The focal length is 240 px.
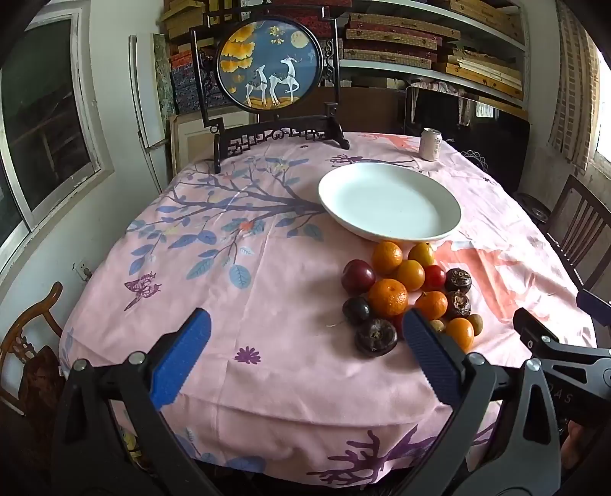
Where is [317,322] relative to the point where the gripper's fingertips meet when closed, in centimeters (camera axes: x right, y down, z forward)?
(1.3, 5.1, 11.0)

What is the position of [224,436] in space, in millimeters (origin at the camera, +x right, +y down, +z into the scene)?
(-71, 170, 143)

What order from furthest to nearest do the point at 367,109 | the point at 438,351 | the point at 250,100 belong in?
the point at 367,109 > the point at 250,100 > the point at 438,351

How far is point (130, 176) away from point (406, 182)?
1.441 m

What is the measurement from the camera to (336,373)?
19.1cm

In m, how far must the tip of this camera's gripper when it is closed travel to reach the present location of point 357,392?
0.112

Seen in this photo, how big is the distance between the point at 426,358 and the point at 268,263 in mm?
253

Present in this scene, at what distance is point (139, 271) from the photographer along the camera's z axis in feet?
0.990

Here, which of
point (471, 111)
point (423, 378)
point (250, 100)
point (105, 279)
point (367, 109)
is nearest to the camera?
point (423, 378)

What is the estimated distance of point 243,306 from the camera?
258 mm

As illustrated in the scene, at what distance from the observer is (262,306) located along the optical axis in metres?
0.258

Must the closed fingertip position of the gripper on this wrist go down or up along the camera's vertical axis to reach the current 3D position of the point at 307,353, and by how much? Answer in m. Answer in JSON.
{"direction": "down", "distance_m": 0.074}

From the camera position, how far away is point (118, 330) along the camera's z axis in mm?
216

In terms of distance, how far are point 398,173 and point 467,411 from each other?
489 millimetres

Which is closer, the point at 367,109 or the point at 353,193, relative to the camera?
the point at 353,193

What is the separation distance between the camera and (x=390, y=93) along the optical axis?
1.080 meters

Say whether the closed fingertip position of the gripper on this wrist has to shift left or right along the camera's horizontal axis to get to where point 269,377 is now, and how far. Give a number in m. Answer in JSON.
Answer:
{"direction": "left", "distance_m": 0.032}

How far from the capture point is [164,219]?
408mm

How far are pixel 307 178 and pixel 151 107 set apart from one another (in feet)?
4.528

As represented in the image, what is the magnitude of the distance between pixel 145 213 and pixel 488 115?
9.997 feet

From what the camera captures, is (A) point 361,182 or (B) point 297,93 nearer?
(A) point 361,182

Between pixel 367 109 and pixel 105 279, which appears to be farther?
pixel 367 109

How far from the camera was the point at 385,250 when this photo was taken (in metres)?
0.272

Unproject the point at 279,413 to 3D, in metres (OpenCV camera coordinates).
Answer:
(-0.022, 0.142, 0.155)

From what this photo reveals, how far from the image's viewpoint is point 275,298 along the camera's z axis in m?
0.266

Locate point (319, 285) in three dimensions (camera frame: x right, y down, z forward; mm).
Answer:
(17, 52, 281)

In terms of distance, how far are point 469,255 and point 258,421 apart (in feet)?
1.157
